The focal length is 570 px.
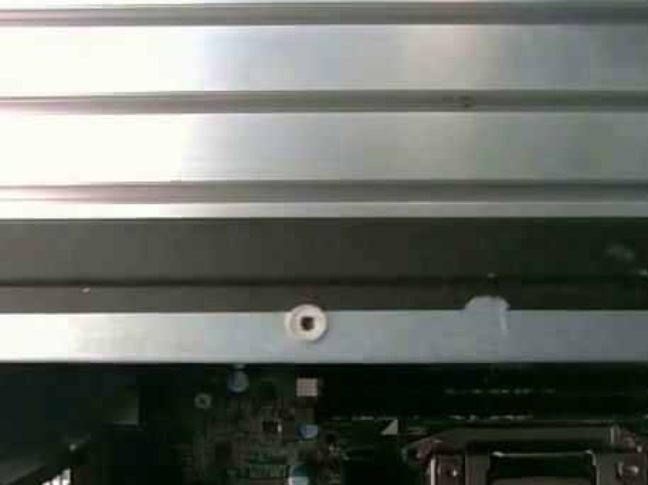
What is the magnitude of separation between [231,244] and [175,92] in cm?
19.8

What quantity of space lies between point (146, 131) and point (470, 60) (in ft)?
0.479

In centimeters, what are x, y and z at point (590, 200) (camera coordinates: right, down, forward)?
(11.7, -1.8, 24.3)

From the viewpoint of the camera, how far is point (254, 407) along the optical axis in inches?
8.54

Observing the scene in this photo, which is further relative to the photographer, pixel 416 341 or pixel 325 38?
pixel 325 38

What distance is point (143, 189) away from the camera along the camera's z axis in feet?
0.811

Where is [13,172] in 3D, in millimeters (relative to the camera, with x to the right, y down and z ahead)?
(-136, -31, 249)

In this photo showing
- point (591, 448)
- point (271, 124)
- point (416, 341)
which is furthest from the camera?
point (271, 124)

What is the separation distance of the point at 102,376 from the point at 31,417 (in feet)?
0.105

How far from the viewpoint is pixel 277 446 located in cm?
21.5

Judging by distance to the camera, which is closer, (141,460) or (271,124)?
(141,460)

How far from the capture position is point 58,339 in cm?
7.3

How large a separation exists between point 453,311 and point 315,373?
0.142m

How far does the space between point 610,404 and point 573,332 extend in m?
0.169

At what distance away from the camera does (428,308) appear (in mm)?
72

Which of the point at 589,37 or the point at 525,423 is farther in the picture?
the point at 589,37

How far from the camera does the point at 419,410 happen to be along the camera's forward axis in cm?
21.5

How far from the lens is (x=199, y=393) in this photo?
0.218 m

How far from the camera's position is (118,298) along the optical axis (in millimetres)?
73

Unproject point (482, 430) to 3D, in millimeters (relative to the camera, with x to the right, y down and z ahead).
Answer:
(62, 73, 213)

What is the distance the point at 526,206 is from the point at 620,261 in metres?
0.178

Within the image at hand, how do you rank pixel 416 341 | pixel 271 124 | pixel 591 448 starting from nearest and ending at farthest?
pixel 416 341 < pixel 591 448 < pixel 271 124

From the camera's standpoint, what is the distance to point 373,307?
7.2cm
